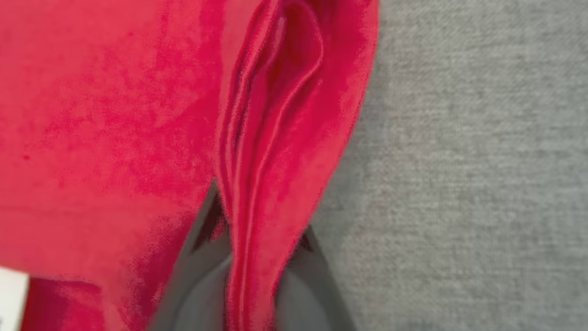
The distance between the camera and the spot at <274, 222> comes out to 8 cm.
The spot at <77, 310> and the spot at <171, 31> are 6 cm apart.
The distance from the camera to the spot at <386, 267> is 10 cm.
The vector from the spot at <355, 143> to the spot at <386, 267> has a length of 3 cm.
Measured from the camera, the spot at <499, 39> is 11 cm away.
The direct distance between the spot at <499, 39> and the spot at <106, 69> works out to 9 cm.
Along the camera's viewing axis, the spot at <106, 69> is 10 cm out.
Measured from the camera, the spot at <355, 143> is 10 cm away.
